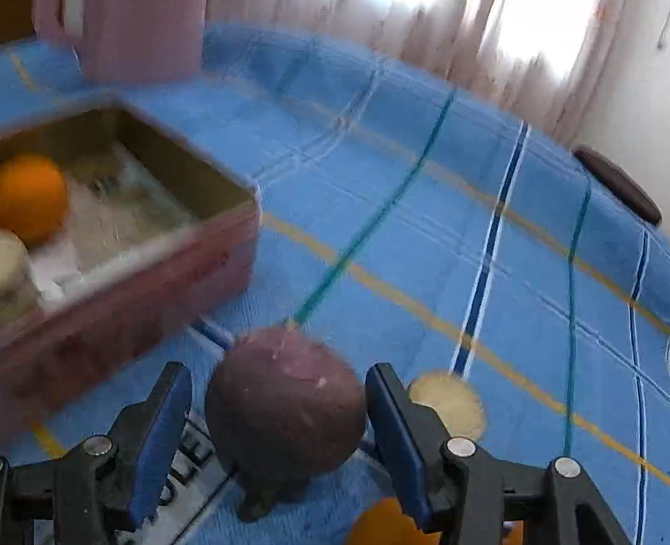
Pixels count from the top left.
- Is the spot at pixel x=300, y=12 nearer to the camera than the pale fruit at x=448, y=399, or the other way round?
- The pale fruit at x=448, y=399.
- Depth comparison between the spot at pixel x=588, y=208 and the tin at x=146, y=272: which is farther?
- The spot at pixel x=588, y=208.
- What is the direct line distance between the purple round fruit at x=286, y=407 and the tin at x=146, y=272?
- 63 mm.
- Let me know the depth of the purple round fruit at x=286, y=407.
- 94 mm.
- Of the two, the spot at pixel x=234, y=64 and the spot at pixel x=599, y=169, which is closest to the camera?
- The spot at pixel x=234, y=64.
- Estimate the distance that separates the spot at pixel x=234, y=64 and the pale fruit at x=448, y=399.
- 406 mm.
- which one is more distant the spot at pixel x=350, y=293 or the spot at pixel x=109, y=396
- The spot at pixel x=350, y=293.
